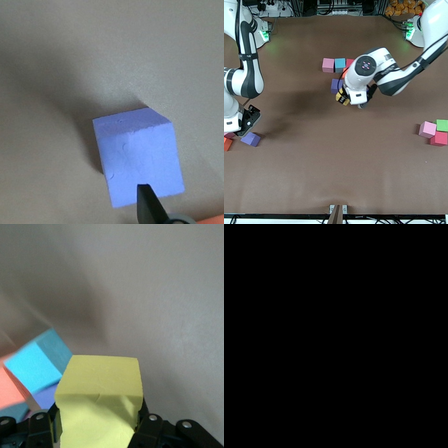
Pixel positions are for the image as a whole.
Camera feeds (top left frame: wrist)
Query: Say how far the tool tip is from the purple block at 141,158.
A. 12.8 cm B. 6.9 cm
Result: B
